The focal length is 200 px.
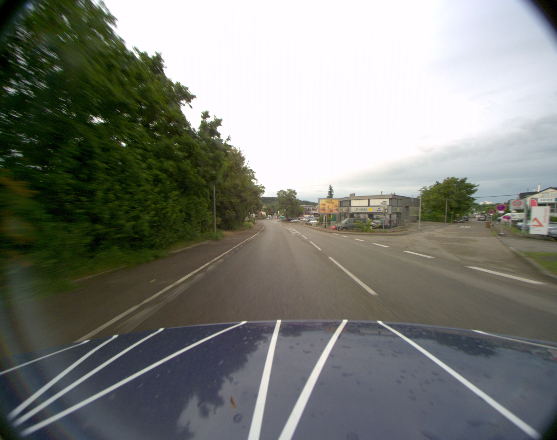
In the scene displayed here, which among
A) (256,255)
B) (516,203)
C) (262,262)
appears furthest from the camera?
(516,203)

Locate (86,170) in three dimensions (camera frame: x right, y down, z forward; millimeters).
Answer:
(-5135, -1359, 5191)

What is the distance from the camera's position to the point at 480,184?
50.2m

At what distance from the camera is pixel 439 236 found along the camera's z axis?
57.3 feet

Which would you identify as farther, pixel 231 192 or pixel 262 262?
pixel 231 192

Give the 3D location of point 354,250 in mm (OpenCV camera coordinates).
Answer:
(3689, 1401, 9702)

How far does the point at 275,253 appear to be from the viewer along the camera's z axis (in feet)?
31.7

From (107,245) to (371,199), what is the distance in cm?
3992

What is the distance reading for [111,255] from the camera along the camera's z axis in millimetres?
5787

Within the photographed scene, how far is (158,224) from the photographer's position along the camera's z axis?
306 inches

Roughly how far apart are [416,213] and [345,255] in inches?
2002

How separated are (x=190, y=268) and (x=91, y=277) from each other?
7.80 ft

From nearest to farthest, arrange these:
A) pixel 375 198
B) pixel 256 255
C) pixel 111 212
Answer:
pixel 111 212, pixel 256 255, pixel 375 198

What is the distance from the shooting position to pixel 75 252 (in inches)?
185

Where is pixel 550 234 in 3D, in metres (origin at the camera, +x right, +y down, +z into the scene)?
(23.35, 1.05, 16.83)

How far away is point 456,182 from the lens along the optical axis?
167 ft

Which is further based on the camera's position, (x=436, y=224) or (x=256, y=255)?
(x=436, y=224)

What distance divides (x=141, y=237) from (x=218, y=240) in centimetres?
684

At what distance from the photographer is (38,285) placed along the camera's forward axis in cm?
392

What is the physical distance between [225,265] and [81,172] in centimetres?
503

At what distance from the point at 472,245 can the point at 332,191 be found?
4718cm

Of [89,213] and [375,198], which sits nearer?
[89,213]

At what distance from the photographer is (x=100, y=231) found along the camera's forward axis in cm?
546
